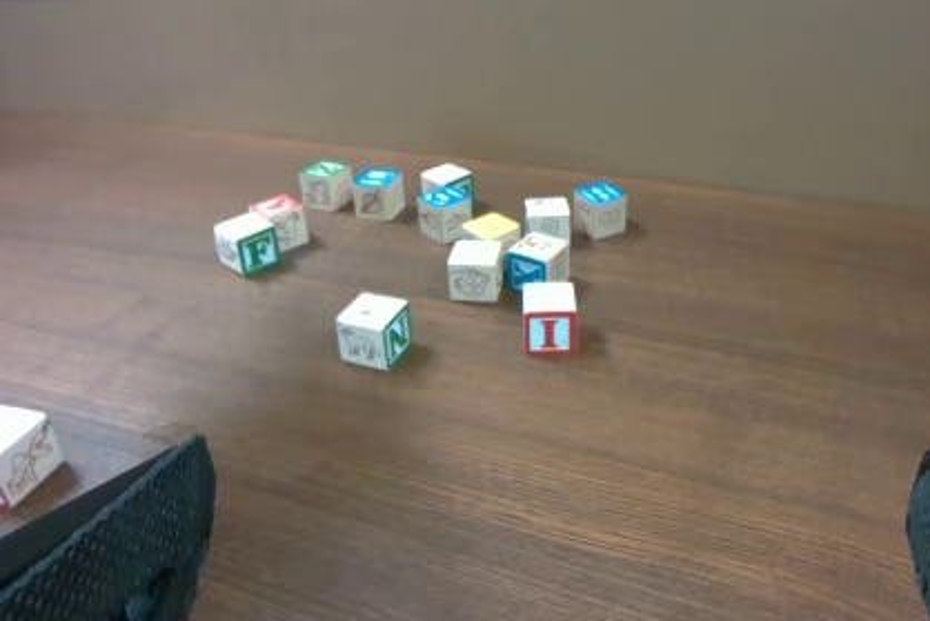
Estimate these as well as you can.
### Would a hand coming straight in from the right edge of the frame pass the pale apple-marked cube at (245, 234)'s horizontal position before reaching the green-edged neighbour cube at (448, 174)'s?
no

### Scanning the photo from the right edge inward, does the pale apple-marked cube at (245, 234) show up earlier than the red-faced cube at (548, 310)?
no

